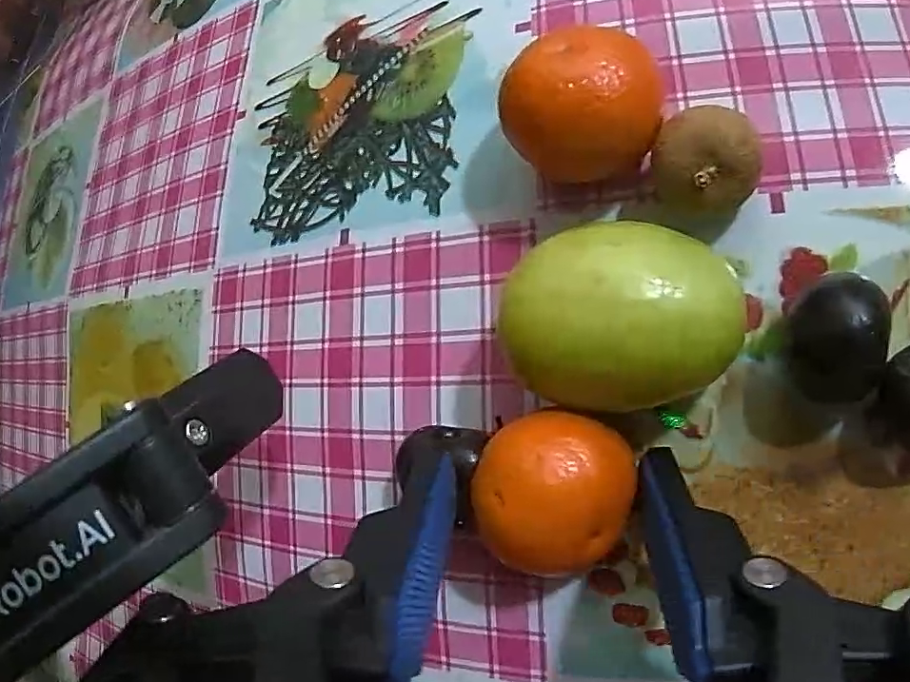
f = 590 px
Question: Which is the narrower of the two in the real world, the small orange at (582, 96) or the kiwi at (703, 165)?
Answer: the kiwi

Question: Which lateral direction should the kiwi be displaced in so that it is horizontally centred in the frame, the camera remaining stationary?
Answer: left

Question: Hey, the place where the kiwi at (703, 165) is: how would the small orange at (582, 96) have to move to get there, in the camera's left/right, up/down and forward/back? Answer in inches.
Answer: right 1.0 inches, down 0.6 inches, back 0.1 inches

